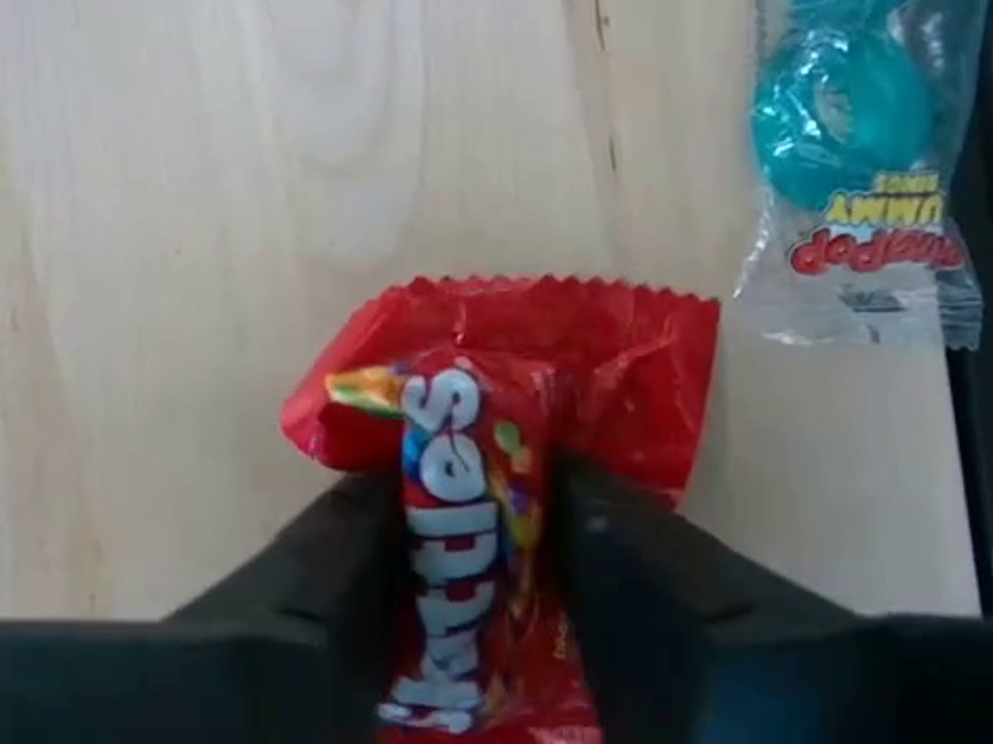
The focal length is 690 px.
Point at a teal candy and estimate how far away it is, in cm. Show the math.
Pixel: (844, 91)
Opposite edges: (755, 145), (920, 74)
Span in pixels = √((920 − 755)² + (145 − 74)²) = 180 px
True span ≈ 2.3 cm
Distance = focal length × true span ÷ span in pixels = 690 × 2.3 ÷ 180 = 8.8 cm
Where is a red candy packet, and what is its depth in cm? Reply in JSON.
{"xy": [483, 374], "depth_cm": 8.1}
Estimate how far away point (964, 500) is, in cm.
9.5
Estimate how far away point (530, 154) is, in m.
0.09
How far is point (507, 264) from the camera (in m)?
0.09
